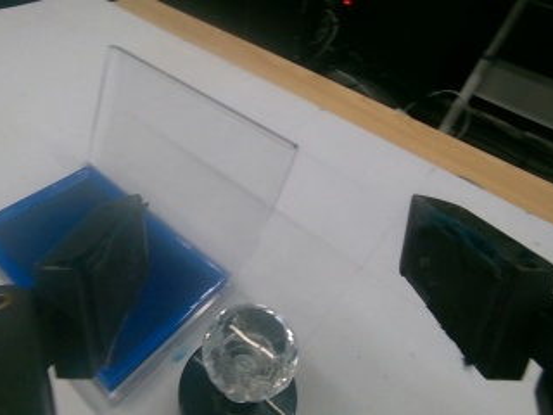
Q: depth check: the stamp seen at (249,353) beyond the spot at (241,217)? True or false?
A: false
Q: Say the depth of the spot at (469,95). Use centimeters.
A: 148.3
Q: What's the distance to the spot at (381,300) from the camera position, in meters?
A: 0.239
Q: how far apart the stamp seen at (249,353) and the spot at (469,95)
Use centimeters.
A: 161.2
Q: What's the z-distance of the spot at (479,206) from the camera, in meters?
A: 0.321
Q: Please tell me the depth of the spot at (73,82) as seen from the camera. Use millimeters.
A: 348
